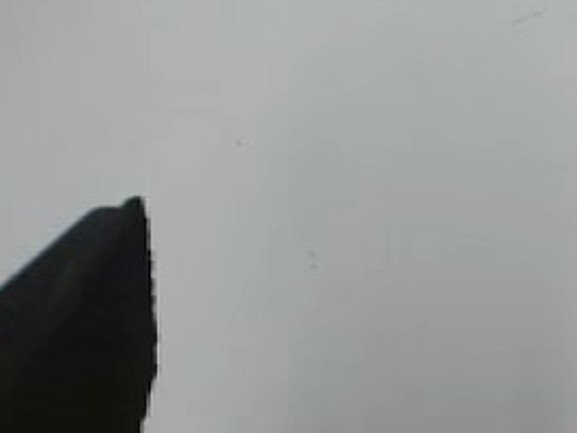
1. Checking: how far is the surface at column 240, row 115 from my camera right now?
14.1 in
2. Checking: how far is the surface at column 390, row 423 from my camera right now?
12.4 in
3. Checking: how far is the surface at column 162, row 89 from my camera right now?
14.3 in
4. Checking: how far is the surface at column 20, row 119 from my camera right now?
14.2 in
5. Checking: how far is the surface at column 46, row 46 from my camera right now?
14.6 in
